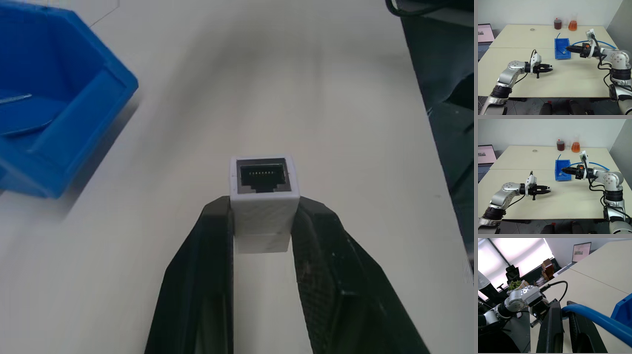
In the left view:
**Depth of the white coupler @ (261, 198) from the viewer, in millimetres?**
Somewhere near 86 mm.

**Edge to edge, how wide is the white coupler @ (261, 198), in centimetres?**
It's about 2.0 cm across.

